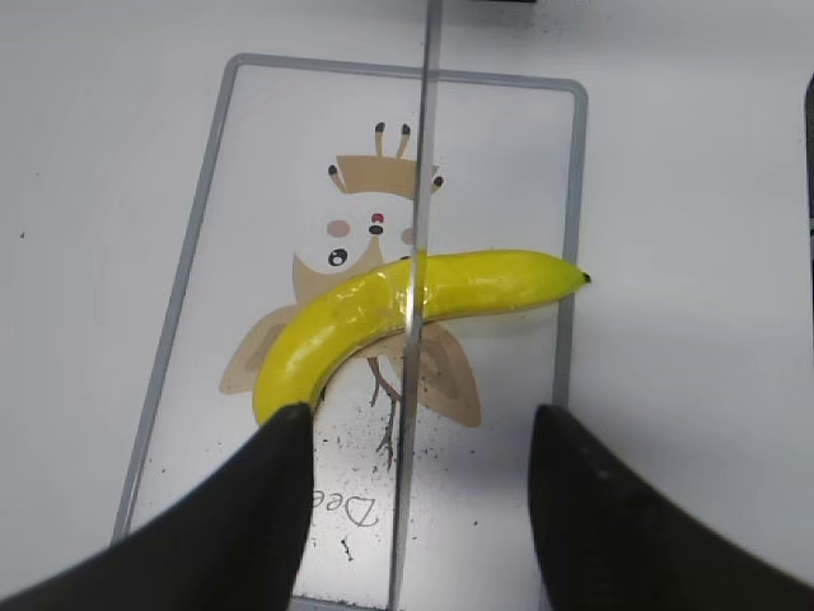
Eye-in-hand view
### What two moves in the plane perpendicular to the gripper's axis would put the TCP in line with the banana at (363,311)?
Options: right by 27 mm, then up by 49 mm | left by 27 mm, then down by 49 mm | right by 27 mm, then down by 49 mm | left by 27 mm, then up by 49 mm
left by 27 mm, then down by 49 mm

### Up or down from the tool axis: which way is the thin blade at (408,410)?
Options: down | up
down

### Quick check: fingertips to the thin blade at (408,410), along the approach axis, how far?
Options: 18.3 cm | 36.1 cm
18.3 cm

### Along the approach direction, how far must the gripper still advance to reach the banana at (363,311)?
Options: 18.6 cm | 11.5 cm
18.6 cm

